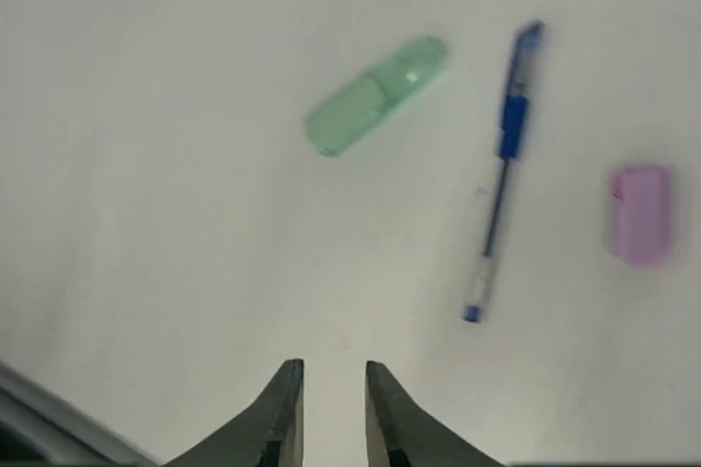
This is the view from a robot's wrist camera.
With respect to the pale pink cap at pixel (642,212), the fingertips show up on the left side of the frame.
To reach the blue pen at pixel (501,175), the pale green cap at pixel (376,95) would have to move horizontally in the image, toward the right.
For the blue pen at pixel (501,175) versus the pale green cap at pixel (376,95) in the camera frame, the vertical direction is down.
